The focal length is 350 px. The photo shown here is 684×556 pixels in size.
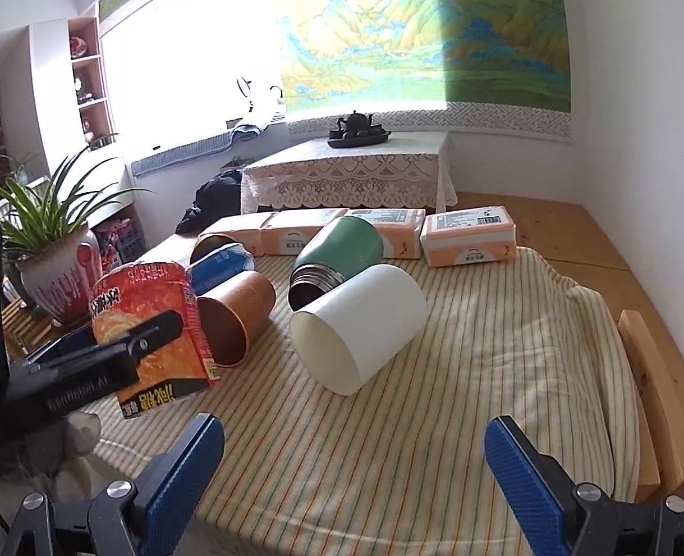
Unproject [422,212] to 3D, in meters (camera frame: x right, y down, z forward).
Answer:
(0.111, -0.094, 0.472)

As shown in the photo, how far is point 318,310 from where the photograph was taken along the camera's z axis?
237mm

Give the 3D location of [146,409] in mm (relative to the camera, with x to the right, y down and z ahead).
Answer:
(-125, 78, 181)

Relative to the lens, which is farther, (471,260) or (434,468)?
(471,260)

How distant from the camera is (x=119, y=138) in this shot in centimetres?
224.4

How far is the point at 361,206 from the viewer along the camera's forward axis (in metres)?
1.208

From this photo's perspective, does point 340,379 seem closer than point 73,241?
Yes

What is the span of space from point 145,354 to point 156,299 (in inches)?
1.76

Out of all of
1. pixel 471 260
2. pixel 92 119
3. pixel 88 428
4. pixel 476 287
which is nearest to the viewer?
pixel 88 428

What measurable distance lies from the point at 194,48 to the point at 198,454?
2.986 m

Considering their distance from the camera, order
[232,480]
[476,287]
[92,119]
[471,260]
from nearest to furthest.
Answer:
[232,480] < [476,287] < [471,260] < [92,119]

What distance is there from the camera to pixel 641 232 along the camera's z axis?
840 millimetres

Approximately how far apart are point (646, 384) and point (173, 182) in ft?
8.659

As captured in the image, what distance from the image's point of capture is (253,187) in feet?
4.151

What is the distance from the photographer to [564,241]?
1.131 m

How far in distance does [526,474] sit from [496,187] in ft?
5.879

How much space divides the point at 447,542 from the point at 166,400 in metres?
0.187

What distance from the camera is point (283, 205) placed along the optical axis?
4.120 ft

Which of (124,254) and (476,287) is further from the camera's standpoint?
(124,254)

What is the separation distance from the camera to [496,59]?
1284 millimetres

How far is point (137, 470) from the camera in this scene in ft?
0.682

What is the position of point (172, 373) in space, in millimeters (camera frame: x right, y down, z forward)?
(-106, 56, 190)

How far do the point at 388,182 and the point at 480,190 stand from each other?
82.3cm
